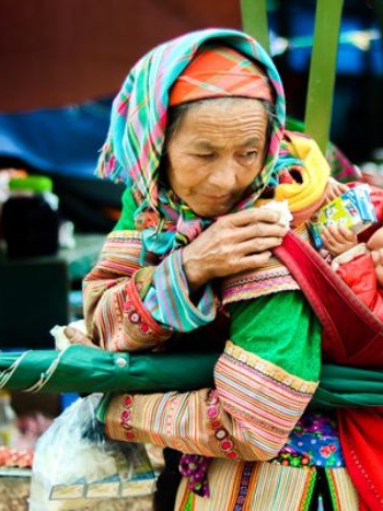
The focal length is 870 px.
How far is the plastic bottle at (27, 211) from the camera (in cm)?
397.1
